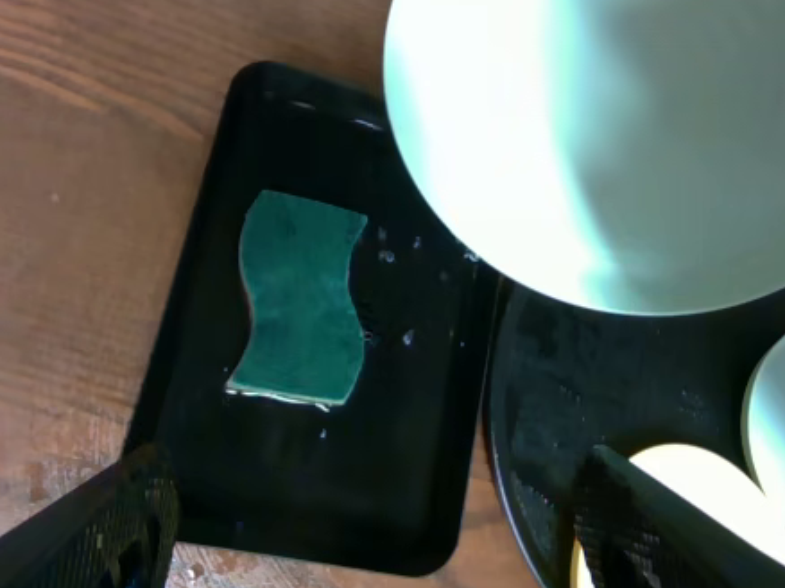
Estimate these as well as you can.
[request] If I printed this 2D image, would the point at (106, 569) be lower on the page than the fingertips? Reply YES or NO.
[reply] YES.
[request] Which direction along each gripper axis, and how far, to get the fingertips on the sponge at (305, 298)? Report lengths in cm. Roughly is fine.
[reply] Left: 4cm, down: 9cm, forward: 23cm.
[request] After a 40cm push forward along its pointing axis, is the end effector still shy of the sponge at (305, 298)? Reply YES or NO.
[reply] NO.
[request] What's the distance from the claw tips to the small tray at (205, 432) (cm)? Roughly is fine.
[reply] 27cm.
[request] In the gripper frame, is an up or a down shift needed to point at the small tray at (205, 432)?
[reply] Down.
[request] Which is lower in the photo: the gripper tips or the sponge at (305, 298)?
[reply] The gripper tips.
